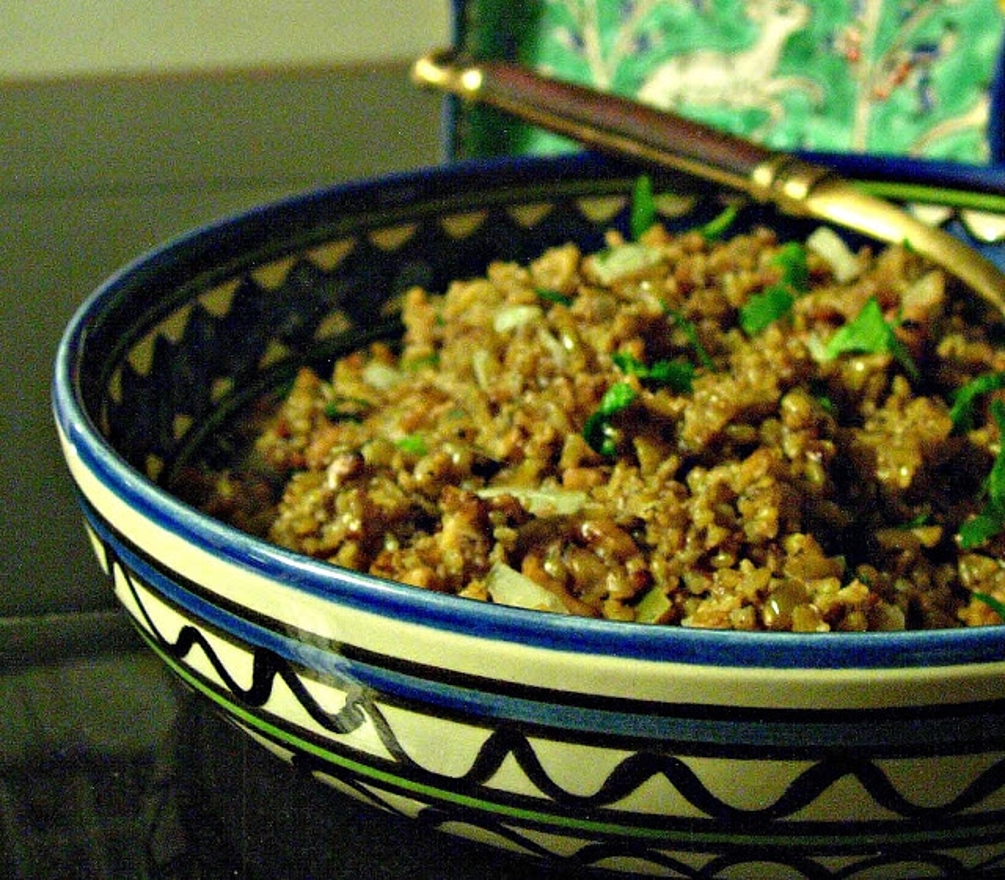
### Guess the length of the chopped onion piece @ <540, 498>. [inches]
Physically, the chopped onion piece @ <540, 498> is about 0.7 inches in length.

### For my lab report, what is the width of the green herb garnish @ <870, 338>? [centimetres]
For the green herb garnish @ <870, 338>, the width is 1.0 centimetres.

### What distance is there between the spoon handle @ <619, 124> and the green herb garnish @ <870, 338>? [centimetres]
The estimated distance from the green herb garnish @ <870, 338> to the spoon handle @ <619, 124> is 9.3 centimetres.

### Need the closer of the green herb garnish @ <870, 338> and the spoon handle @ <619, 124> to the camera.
Between the spoon handle @ <619, 124> and the green herb garnish @ <870, 338>, the nearer to the camera turns out to be the green herb garnish.

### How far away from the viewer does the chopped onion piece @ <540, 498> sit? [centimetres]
The chopped onion piece @ <540, 498> is at a depth of 33.7 centimetres.

